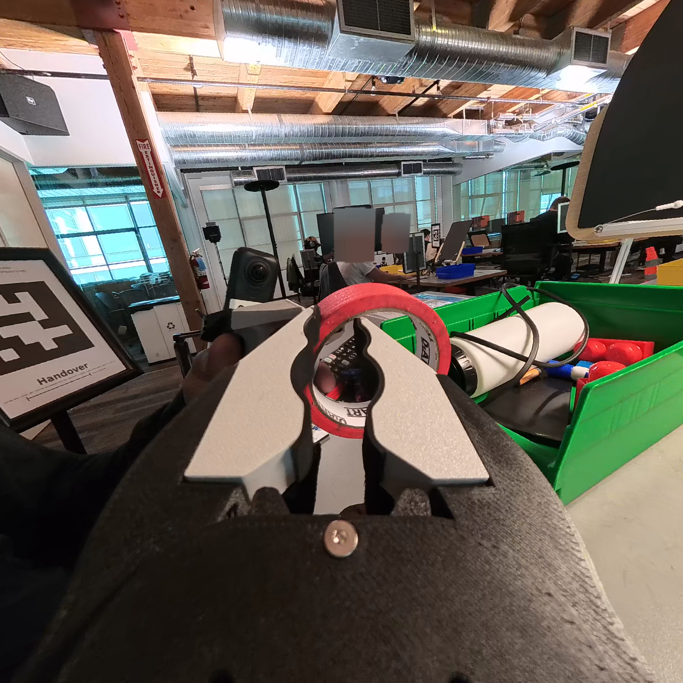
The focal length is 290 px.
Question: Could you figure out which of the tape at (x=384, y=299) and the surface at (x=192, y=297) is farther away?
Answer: Probably the surface at (x=192, y=297).

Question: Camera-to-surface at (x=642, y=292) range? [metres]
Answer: About 0.33 m.

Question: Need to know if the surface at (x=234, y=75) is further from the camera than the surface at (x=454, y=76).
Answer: Yes.

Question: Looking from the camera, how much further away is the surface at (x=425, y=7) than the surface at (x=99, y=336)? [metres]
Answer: Approximately 2.00 m.

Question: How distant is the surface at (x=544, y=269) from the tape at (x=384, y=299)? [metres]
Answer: Approximately 3.98 m.

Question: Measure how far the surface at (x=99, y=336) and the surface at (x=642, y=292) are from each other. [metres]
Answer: Estimated: 0.89 m.

